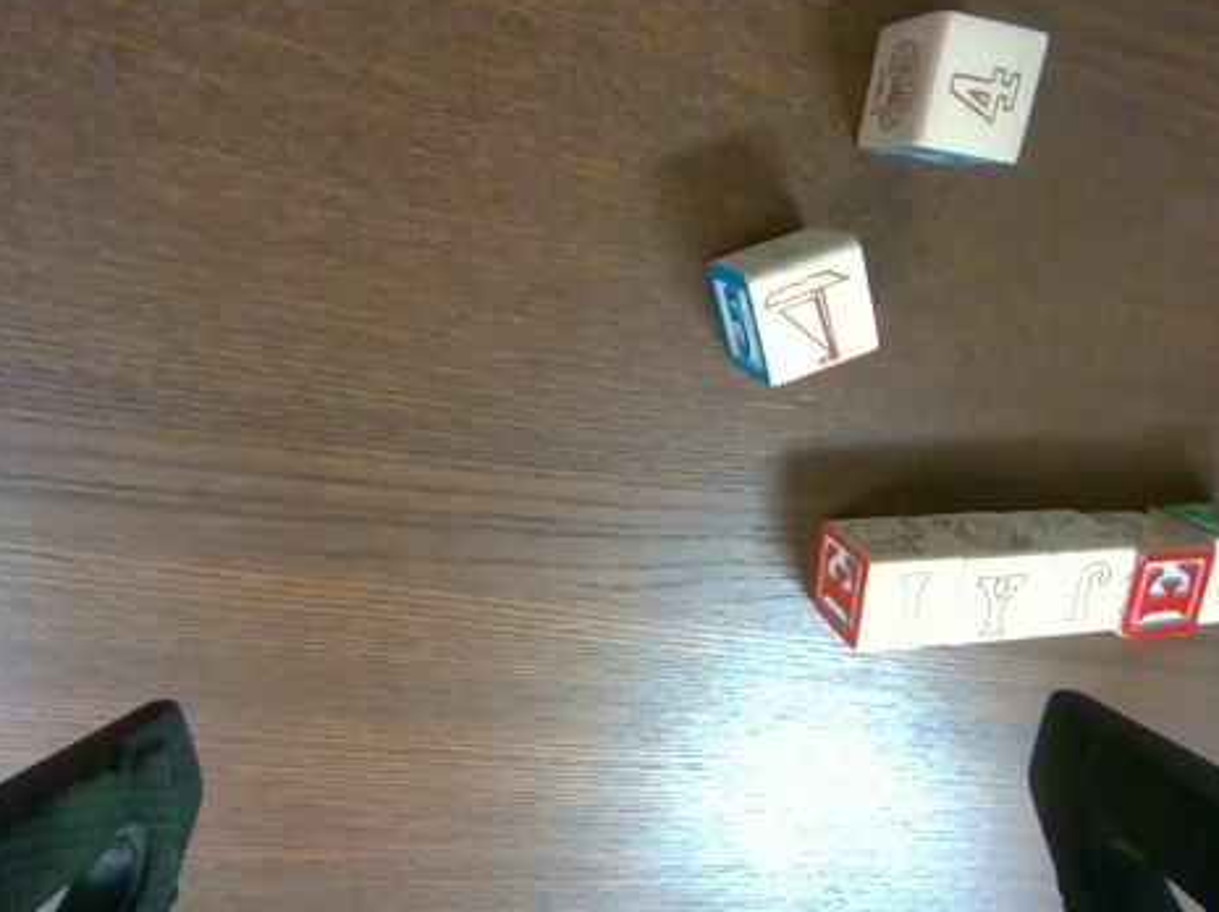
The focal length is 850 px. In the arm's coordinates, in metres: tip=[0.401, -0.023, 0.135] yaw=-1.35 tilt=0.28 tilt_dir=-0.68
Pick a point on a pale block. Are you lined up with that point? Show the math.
Pale block: pixel (960, 61)
Spot straight below the gripper: (500, 419)
Gap right in the image: about 0.106 m
Gap up in the image: about 0.090 m
Image right, in the arm's axes = (cos(yaw), sin(yaw)) = (cos(-1.35), sin(-1.35)) = (0.219, -0.976)
Image up, in the arm's axes = (-sin(yaw), cos(yaw)) = (0.976, 0.219)
Move = gap right * image right + gap up * image up = 0.106 * (0.219, -0.976) + 0.090 * (0.976, 0.219) = (0.111, -0.084) m
Target = tip + move = (0.401, -0.023) + (0.111, -0.084) = (0.512, -0.107) m
Length of the move = sqrt(0.111^2 + (-0.084)^2) = 0.139 m
Lined up (within 0.02 m)? 0.139 >= 0.02, so no
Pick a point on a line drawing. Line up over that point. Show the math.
Line drawing: pixel (803, 294)
Spot straight below the gripper: (500, 419)
Gap right in the image: about 0.072 m
Gap up in the image: about 0.036 m
Image right, in the arm's axes = (cos(yaw), sin(yaw)) = (cos(-1.35), sin(-1.35)) = (0.219, -0.976)
Image up, in the arm's axes = (-sin(yaw), cos(yaw)) = (0.976, 0.219)
Move = gap right * image right + gap up * image up = 0.072 * (0.219, -0.976) + 0.036 * (0.976, 0.219) = (0.051, -0.062) m
Target = tip + move = (0.401, -0.023) + (0.051, -0.062) = (0.452, -0.085) m
Length of the move = sqrt(0.051^2 + (-0.062)^2) = 0.080 m
Already lined up (within 0.02 m)? 0.080 >= 0.02, so no
